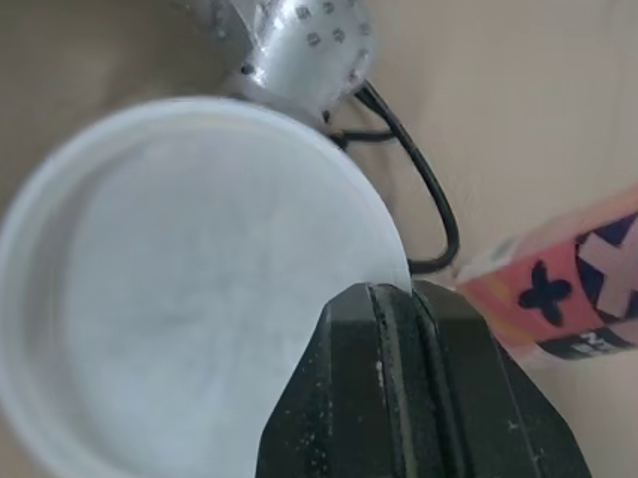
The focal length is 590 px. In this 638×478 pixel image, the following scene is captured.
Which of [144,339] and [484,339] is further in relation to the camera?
[144,339]

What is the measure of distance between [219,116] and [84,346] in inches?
1.83

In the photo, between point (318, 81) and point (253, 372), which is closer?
point (253, 372)

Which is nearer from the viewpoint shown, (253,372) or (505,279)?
(253,372)

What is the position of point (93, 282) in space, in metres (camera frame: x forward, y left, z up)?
(0.104, 0.040, -0.008)

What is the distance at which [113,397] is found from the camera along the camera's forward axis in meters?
0.104

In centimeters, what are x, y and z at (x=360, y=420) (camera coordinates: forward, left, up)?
(6.1, -0.4, -1.9)

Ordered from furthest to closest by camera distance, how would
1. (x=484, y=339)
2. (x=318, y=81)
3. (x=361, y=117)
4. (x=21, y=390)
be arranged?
1. (x=361, y=117)
2. (x=318, y=81)
3. (x=21, y=390)
4. (x=484, y=339)

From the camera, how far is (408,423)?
0.061m

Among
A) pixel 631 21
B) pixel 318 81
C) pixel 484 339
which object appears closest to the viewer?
pixel 484 339

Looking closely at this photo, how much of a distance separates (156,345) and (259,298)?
0.81 inches

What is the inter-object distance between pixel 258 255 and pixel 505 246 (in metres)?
0.215

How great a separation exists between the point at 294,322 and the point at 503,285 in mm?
192

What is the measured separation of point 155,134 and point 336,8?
6.73 inches

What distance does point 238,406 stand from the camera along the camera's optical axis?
0.110m

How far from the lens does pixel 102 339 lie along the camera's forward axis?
0.104 meters

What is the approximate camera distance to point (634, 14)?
496 mm

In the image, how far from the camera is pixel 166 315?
0.358 feet

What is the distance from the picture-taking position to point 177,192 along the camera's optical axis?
0.349 feet

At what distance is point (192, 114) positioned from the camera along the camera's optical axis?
0.104m

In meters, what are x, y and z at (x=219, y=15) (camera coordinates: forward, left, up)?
(0.250, 0.042, 0.094)

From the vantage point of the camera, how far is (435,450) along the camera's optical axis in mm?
60

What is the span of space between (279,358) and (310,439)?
0.051m
